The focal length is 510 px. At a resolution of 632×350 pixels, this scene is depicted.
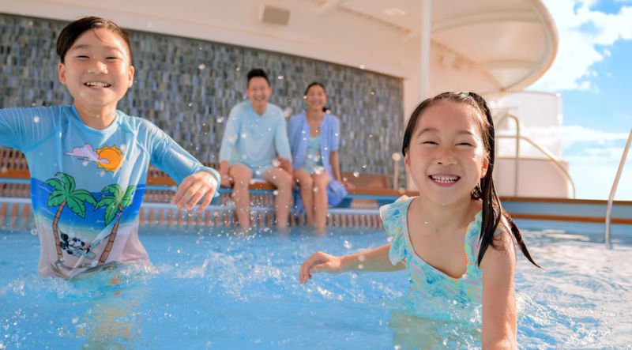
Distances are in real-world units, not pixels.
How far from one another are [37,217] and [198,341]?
1.05 m

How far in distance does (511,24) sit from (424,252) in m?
9.96

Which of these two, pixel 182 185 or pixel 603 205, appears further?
pixel 603 205

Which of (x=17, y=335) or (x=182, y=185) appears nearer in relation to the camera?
(x=17, y=335)

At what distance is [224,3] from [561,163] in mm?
7905

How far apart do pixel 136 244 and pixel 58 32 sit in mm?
7750

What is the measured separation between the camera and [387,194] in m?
6.68

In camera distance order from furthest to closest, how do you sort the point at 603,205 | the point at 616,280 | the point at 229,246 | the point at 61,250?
1. the point at 603,205
2. the point at 229,246
3. the point at 616,280
4. the point at 61,250

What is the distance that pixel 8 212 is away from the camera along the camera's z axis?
5.21 meters

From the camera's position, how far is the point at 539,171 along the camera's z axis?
37.8 feet

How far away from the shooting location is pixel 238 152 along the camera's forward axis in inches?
228

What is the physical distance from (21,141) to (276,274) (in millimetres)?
1399

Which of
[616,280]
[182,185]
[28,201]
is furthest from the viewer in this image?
[28,201]

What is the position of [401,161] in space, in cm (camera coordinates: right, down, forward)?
(190, -30, 1132)

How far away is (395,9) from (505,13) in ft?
6.95

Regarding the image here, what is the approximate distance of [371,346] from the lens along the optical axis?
62.0 inches

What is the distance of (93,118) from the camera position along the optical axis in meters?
2.16

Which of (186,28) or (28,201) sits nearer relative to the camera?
(28,201)

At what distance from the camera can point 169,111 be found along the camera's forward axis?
904 centimetres

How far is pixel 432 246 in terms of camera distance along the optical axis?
1781 mm

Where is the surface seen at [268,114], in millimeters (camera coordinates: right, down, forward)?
(-540, -690, 5871)

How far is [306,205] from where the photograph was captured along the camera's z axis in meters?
5.76

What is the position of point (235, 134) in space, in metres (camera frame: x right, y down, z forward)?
(-0.90, -0.45, 5.75)
